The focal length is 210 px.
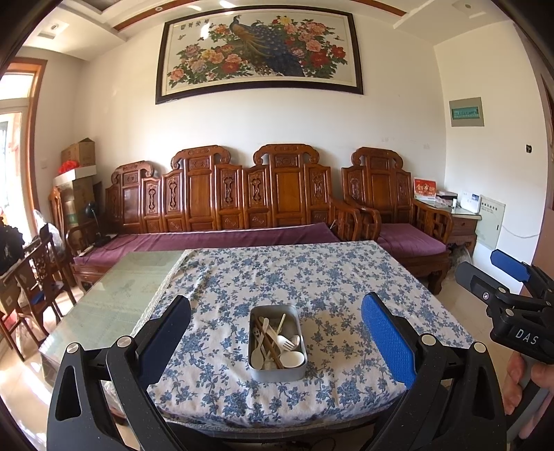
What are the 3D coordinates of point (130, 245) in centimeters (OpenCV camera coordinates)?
(-112.2, 7.4, 135.1)

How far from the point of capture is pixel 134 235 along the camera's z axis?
1.57 metres

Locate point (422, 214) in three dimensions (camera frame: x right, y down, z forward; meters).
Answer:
(1.239, -0.183, 1.503)

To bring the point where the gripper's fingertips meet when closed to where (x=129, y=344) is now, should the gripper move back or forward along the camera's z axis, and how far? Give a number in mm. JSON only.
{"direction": "back", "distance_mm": 69}

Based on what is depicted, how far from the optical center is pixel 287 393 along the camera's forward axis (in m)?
0.35

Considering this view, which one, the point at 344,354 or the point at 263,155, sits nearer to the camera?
the point at 344,354

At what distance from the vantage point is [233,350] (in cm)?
46.2

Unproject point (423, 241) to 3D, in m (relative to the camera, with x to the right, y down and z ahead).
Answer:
(1.020, 0.036, 1.230)

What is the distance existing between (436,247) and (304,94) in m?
1.53

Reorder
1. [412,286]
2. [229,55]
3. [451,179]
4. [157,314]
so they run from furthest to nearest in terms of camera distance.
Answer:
1. [451,179]
2. [229,55]
3. [412,286]
4. [157,314]

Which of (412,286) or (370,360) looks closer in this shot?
(370,360)

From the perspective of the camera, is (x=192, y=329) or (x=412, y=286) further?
(x=412, y=286)

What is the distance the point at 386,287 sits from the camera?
674 millimetres

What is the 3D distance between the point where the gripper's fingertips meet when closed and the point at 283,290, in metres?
0.59

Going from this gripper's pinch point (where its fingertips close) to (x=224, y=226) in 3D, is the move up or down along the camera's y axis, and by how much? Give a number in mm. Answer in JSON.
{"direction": "up", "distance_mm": 109}

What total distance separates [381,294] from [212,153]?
4.995ft

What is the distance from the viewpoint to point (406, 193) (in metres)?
1.65

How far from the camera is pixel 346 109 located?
1501 millimetres

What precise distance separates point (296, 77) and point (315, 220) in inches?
47.56

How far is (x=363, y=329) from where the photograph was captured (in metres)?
0.51

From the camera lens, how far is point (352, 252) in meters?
0.95

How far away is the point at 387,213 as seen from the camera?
1.67 meters

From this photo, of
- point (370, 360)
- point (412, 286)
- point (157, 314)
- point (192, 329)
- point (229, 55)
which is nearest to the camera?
point (370, 360)

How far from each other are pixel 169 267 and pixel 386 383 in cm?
89.1

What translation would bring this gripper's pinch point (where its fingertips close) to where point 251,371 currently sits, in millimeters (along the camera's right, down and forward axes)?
(-52, 240, 239)

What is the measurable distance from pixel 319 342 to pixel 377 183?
1556 mm

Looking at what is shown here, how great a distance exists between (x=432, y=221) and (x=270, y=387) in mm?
1647
